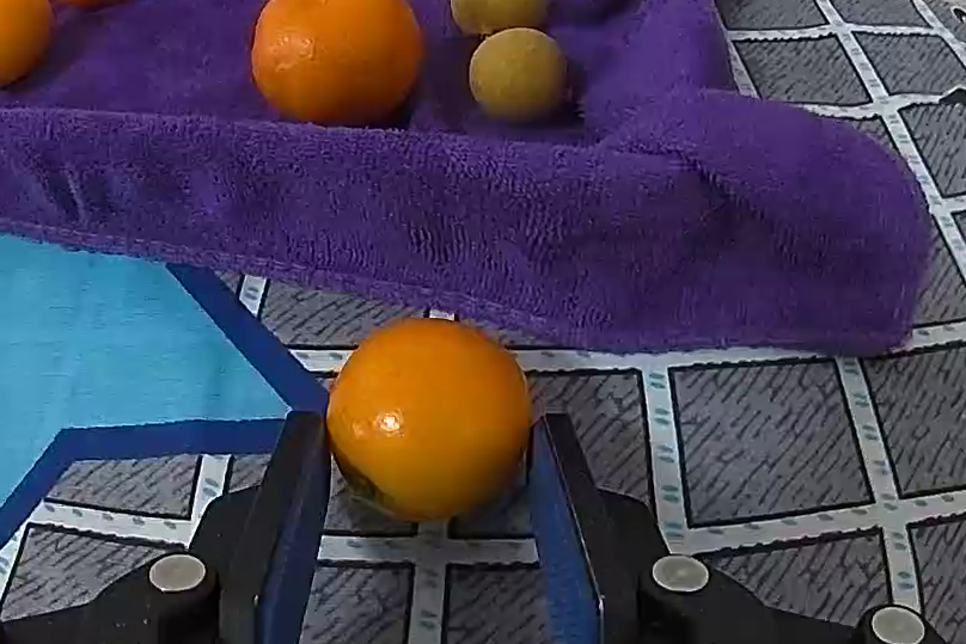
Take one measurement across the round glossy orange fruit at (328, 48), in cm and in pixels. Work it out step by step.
Physical size ≈ 4.1 cm
Edge pixels: (252, 48), (422, 48)
Apparent size = 422 - 252 = 170 px
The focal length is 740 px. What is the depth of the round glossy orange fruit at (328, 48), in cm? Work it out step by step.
Depth = focal length · physical size / apparent size = 740 · 4.1 / 170 = 17.8 cm
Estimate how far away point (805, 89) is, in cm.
19.2
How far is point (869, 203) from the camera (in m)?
0.126
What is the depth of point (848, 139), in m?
0.129
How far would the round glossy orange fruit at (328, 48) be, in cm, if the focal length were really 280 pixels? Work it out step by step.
Depth = focal length · physical size / apparent size = 280 · 4.1 / 170 = 6.8 cm
